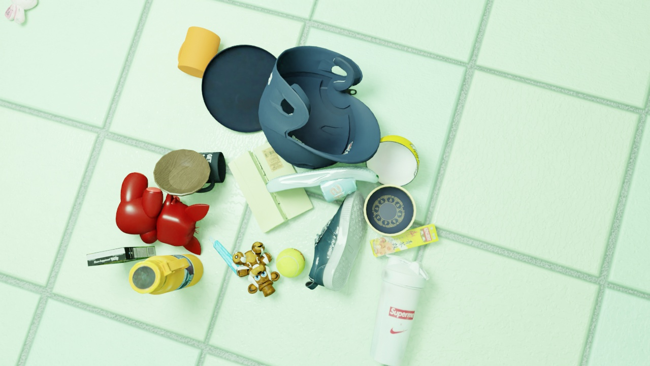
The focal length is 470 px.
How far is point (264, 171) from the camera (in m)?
1.045
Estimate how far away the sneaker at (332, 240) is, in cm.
102.6
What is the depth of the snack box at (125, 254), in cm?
101.5
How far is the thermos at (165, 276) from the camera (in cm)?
96.3
